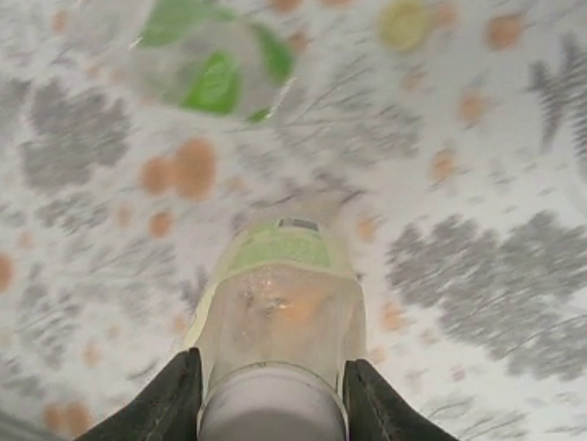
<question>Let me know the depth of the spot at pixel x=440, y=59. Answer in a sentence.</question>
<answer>The estimated depth of the spot at pixel x=440, y=59 from the camera is 38.5cm.</answer>
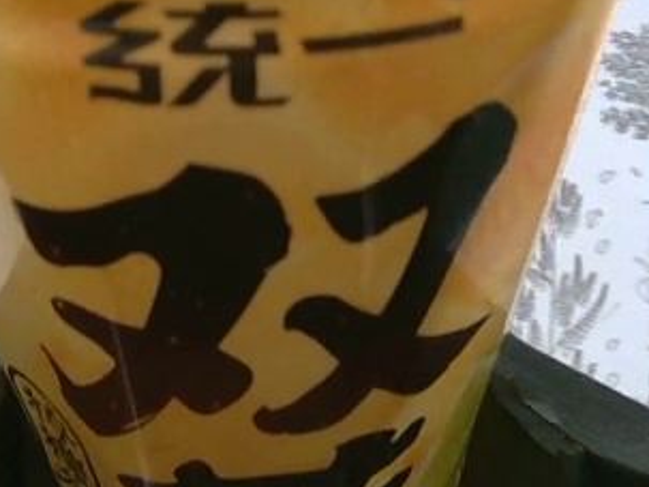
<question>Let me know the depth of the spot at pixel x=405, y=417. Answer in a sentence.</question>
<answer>The estimated depth of the spot at pixel x=405, y=417 from the camera is 8.0cm.</answer>
